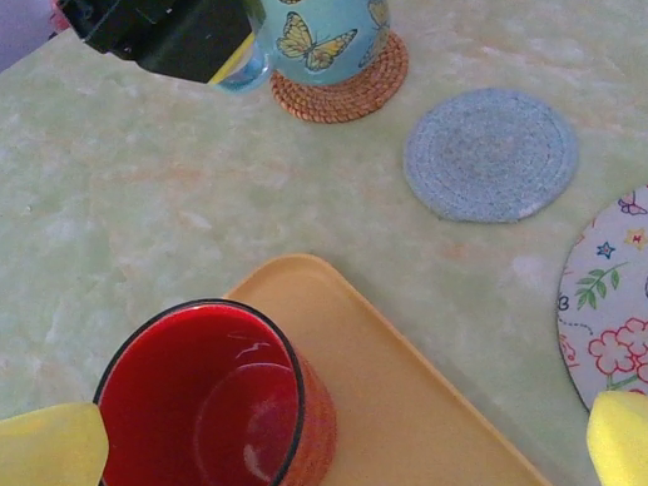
[request] For this image, is the surface at [454, 467] less than 5.4 in away from the camera?
[reply] Nope
[request] how far is it the surface at [409, 170] to the blue butterfly cup @ [322, 4]
[inches]
[reply] 4.6
[request] Estimate how far from the lens the woven brown coaster @ [346, 93] is. [inches]
[reply] 14.1
[request] Ranking the blue butterfly cup @ [322, 4] and the grey coaster @ [490, 154] by distance from the camera, which comes out farther?
[reply] grey coaster
[request] The surface at [315, 445] or the red cup @ [202, 410]: which one is nearer the camera?
[reply] surface at [315, 445]
[request] Depth to the surface at [266, 211], please. [inches]
[reply] 13.1
[request] Need the farther of the surface at [637, 286] and the surface at [379, 43] from the camera.
[reply] surface at [379, 43]
[request] Range to the surface at [409, 170]? [inches]
[reply] 12.5
